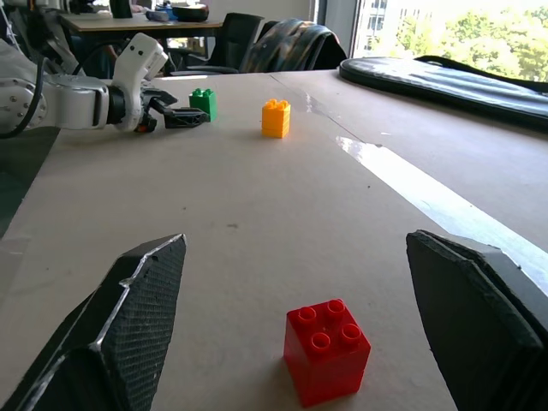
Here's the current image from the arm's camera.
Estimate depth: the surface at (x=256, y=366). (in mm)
185mm
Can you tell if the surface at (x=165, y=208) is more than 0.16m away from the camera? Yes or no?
Yes
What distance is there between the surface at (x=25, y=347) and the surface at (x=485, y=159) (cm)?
49.5cm
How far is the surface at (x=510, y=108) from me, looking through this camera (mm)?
547mm
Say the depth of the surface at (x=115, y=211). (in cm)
31.1cm
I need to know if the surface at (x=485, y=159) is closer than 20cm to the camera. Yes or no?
No
